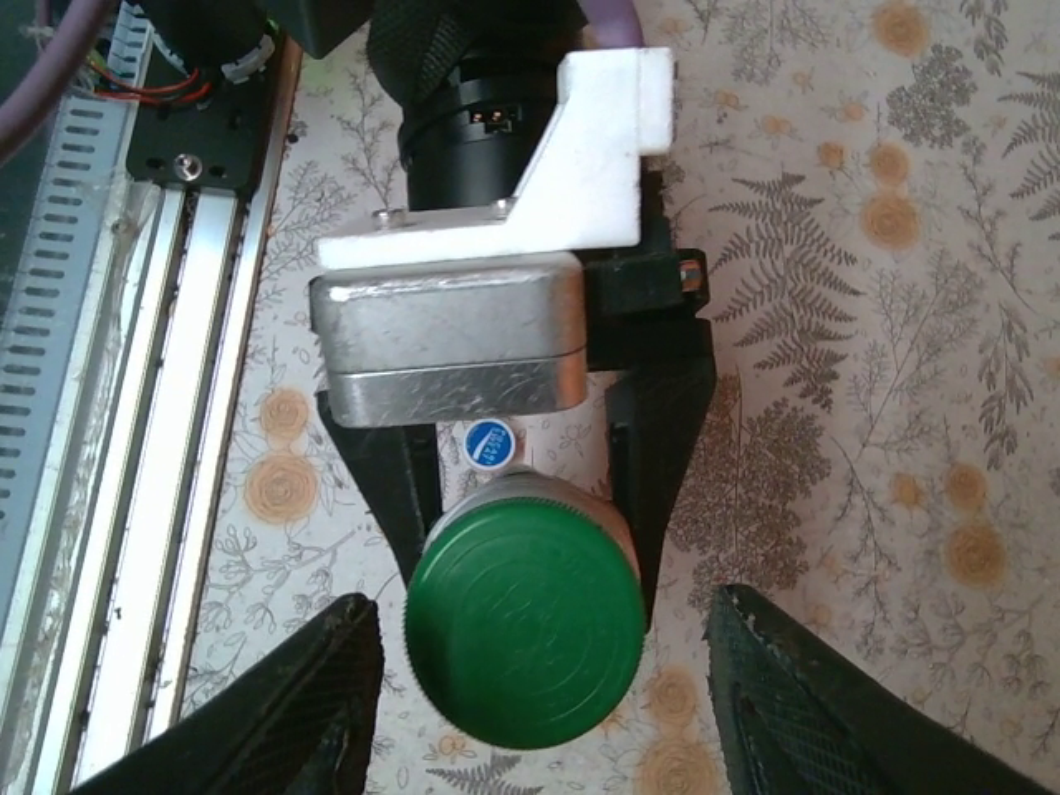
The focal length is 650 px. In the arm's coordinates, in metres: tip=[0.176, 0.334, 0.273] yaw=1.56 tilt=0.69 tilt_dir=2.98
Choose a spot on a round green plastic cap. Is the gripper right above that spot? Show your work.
Round green plastic cap: at (524, 630)
Going straight down, the gripper lands at: (540, 614)
Offset right in the picture ≈ -0.003 m
Offset up in the picture ≈ -0.002 m
Picture right, in the arm's axes = (cos(yaw), sin(yaw)) = (cos(1.56), sin(1.56)) = (0.011, 1.000)
Picture up, in the arm's axes = (-sin(yaw), cos(yaw)) = (-1.000, 0.011)
Move = offset right × picture right + offset up × picture up = -0.003 × (0.011, 1.000) + (-0.002) × (-1.000, 0.011) = (0.002, -0.003) m
New position = tip + move = (0.176, 0.334) + (0.002, -0.003) = (0.178, 0.331) m
Length of the move = √(0.002² + (-0.003)²) = 0.004 m
Lined up (within 0.02 m)? 0.004 < 0.02, so yes
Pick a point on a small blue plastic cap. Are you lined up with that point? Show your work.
Small blue plastic cap: at (489, 439)
Going straight down, the gripper lands at: (540, 614)
Offset right in the picture ≈ 0.002 m
Offset up in the picture ≈ 0.067 m
Picture right, in the arm's axes = (cos(yaw), sin(yaw)) = (cos(1.56), sin(1.56)) = (0.011, 1.000)
Picture up, in the arm's axes = (-sin(yaw), cos(yaw)) = (-1.000, 0.011)
Move = offset right × picture right + offset up × picture up = 0.002 × (0.011, 1.000) + 0.067 × (-1.000, 0.011) = (-0.067, 0.003) m
New position = tip + move = (0.176, 0.334) + (-0.067, 0.003) = (0.109, 0.337) m
Length of the move = √((-0.067)² + 0.003²) = 0.067 m
Lined up (within 0.02 m)? 0.067 ≥ 0.02, so no
